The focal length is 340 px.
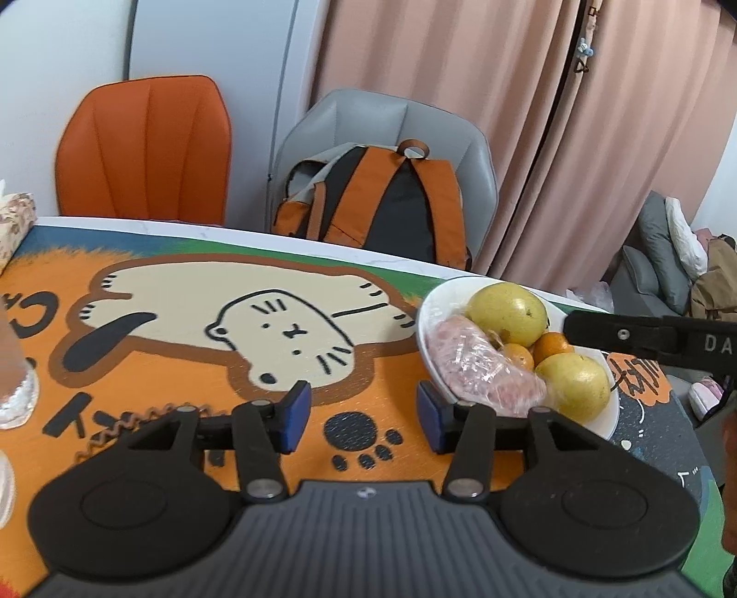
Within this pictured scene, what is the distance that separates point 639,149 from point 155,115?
2.07 meters

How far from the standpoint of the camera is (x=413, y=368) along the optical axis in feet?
0.92

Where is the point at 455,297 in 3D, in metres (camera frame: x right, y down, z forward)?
(0.085, -0.008, 0.314)

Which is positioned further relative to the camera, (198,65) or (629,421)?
(198,65)

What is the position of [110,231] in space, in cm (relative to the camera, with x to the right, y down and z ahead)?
(-31.9, -9.4, 33.5)

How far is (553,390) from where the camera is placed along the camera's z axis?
0.736ft

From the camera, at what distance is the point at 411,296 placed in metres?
0.36

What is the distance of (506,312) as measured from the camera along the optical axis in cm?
27.3

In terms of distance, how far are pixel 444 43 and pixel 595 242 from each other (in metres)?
1.32

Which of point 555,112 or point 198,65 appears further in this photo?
point 555,112

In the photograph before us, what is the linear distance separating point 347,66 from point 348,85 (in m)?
0.08

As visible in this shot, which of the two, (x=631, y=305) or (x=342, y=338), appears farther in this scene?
(x=631, y=305)

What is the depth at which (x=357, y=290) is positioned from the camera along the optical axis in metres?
0.34

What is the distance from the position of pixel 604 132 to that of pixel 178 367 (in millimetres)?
1797

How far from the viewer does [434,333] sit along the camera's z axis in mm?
263

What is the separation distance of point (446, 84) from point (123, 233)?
4.164 feet

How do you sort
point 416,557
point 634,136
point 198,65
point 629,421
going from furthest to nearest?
point 634,136, point 198,65, point 629,421, point 416,557

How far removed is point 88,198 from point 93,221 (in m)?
0.46

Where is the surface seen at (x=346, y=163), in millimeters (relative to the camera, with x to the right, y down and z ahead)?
(-36, -278, 629)

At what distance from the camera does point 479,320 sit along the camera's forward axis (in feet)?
0.93

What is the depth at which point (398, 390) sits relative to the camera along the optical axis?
259 millimetres

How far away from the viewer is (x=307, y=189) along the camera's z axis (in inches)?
23.89

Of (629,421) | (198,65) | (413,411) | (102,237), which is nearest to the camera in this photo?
(413,411)
